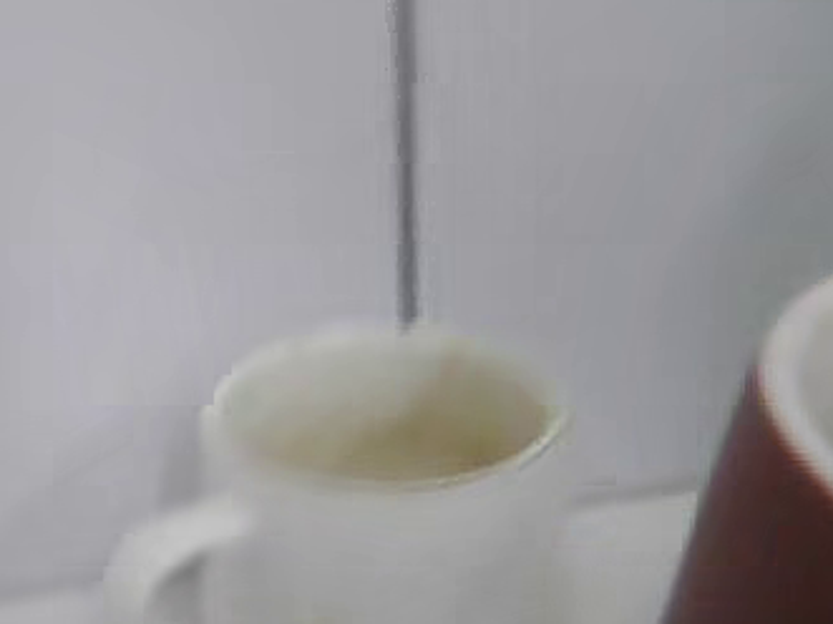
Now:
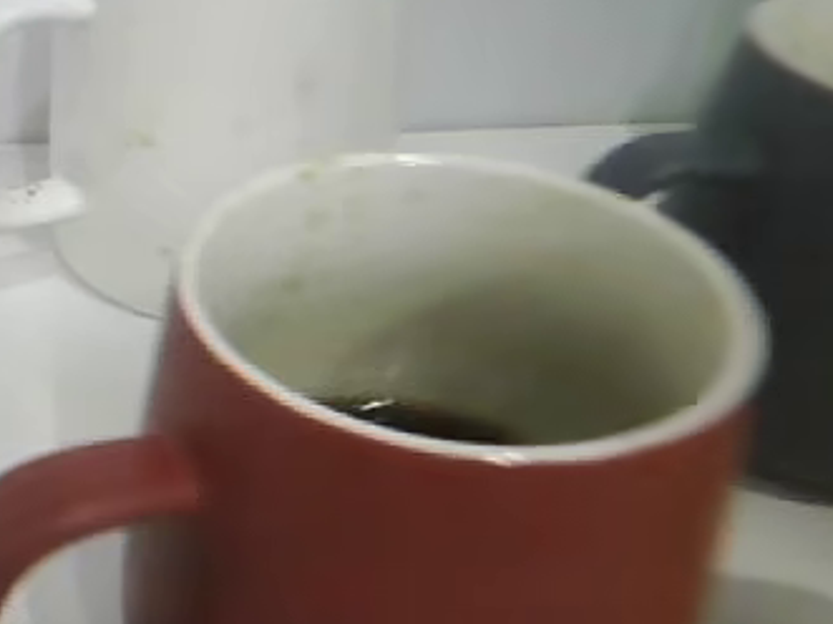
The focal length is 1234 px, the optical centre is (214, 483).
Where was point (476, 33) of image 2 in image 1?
[612, 412]
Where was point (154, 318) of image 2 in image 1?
out of view
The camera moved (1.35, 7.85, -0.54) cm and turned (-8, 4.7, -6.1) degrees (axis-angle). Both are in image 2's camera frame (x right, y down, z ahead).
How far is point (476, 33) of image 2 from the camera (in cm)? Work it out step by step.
Same point in image 1: (612, 412)
Lens distortion: small
With the camera's turn undone = (612, 412) rotated by (8, -4.7, 6.1) degrees = (522, 278)
Parallax in y = 278 - 33 = 245 px
Pixels from centre = 278 - 483 = -205 px
Depth = (focal length * move down - pixels from centre * move ahead) / parallax = (1234 * 7.85 - (-205) * (-0.54)) / 245 = (9686.9 - 110.7) / 245 = 9576.2 / 245 = 39.1 cm
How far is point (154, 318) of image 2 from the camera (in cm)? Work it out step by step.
Same point in image 1: out of view, so can't triangulate
Depth: about 31.5 cm
